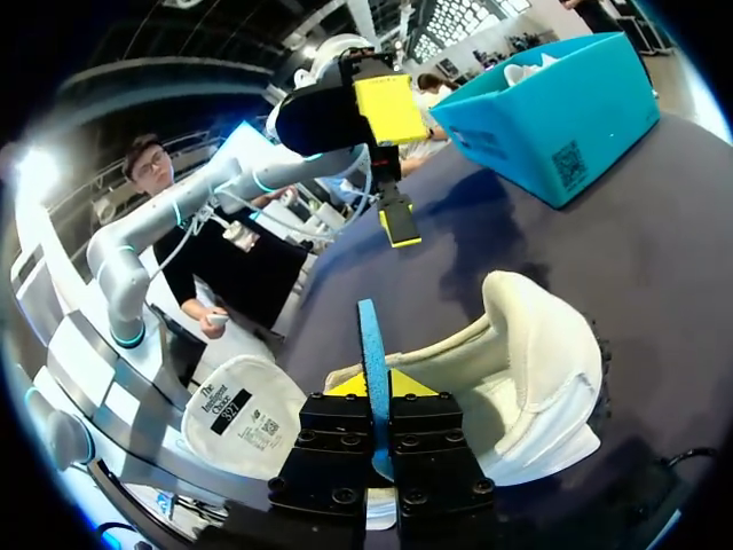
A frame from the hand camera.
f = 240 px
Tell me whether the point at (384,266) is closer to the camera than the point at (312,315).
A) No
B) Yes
B) Yes
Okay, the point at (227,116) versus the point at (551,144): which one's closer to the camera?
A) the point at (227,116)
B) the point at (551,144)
B) the point at (551,144)
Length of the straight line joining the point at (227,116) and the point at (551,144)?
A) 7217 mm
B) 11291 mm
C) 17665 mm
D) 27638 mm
A) 7217 mm
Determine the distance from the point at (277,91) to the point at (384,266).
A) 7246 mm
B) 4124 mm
A) 7246 mm
